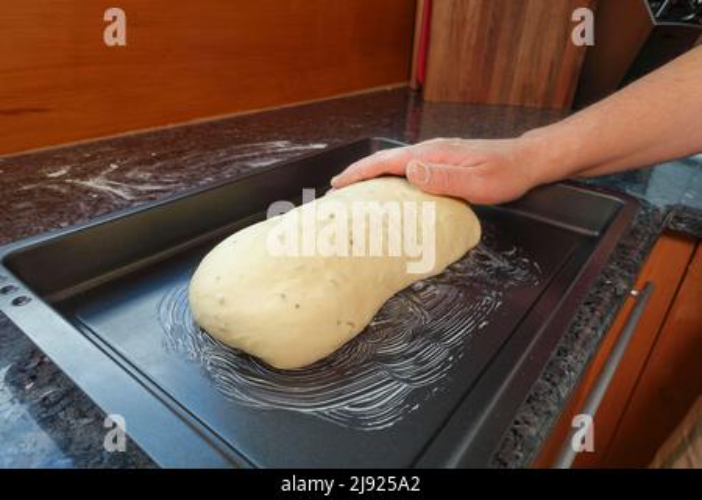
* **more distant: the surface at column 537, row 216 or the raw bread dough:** the surface at column 537, row 216
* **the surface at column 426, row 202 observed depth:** 693 mm
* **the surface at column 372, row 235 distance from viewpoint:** 629 mm
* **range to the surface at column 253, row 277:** 561 mm
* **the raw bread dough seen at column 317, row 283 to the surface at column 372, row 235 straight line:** 88 mm
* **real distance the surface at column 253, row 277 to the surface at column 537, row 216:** 390 mm
